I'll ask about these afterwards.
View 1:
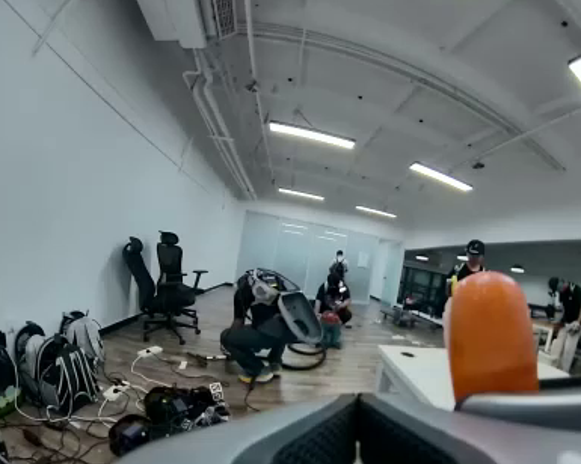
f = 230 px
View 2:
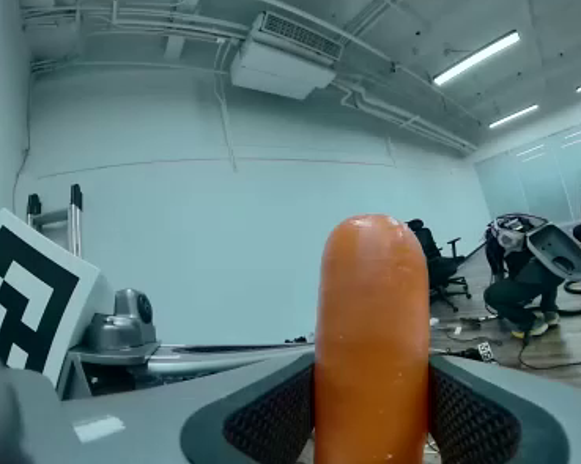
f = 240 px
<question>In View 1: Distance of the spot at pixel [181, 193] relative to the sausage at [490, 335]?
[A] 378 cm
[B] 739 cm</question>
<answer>[A]</answer>
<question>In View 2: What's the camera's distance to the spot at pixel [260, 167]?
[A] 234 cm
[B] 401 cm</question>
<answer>[A]</answer>
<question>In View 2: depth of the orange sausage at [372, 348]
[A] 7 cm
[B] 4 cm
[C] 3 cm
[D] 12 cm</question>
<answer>[A]</answer>
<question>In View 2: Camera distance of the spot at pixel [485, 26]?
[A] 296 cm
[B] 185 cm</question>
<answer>[B]</answer>
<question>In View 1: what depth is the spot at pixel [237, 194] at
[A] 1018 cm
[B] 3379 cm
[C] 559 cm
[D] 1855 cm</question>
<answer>[C]</answer>
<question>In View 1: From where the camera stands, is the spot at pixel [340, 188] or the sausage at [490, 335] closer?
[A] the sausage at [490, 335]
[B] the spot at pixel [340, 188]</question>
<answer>[A]</answer>
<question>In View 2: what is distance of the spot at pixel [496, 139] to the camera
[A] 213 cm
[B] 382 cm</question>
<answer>[B]</answer>
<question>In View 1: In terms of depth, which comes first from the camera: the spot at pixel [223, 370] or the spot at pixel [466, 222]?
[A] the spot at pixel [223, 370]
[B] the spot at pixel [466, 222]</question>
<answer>[A]</answer>
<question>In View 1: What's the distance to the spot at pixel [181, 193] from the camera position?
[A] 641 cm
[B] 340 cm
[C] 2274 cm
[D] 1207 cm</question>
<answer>[B]</answer>
